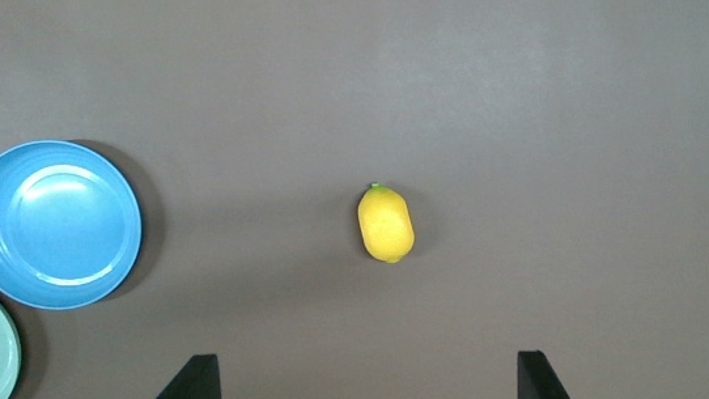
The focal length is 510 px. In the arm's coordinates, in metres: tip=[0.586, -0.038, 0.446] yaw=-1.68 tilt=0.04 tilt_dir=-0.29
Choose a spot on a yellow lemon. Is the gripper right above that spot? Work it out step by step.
Yellow lemon: pixel (386, 223)
Spot straight below the gripper: (387, 202)
Error right in the image ≈ -0.001 m
Error up in the image ≈ -0.020 m
Image right, in the arm's axes = (cos(yaw), sin(yaw)) = (cos(-1.68), sin(-1.68)) = (-0.109, -0.994)
Image up, in the arm's axes = (-sin(yaw), cos(yaw)) = (0.994, -0.109)
Move = error right × image right + error up × image up = -0.001 × (-0.109, -0.994) + (-0.020) × (0.994, -0.109) = (-0.020, 0.003) m
New position = tip + move = (0.586, -0.038) + (-0.020, 0.003) = (0.566, -0.035) m
Length of the move = √((-0.020)² + 0.003²) = 0.02022 m
Lined up (within 0.02 m)? 0.02022 ≥ 0.02, so no
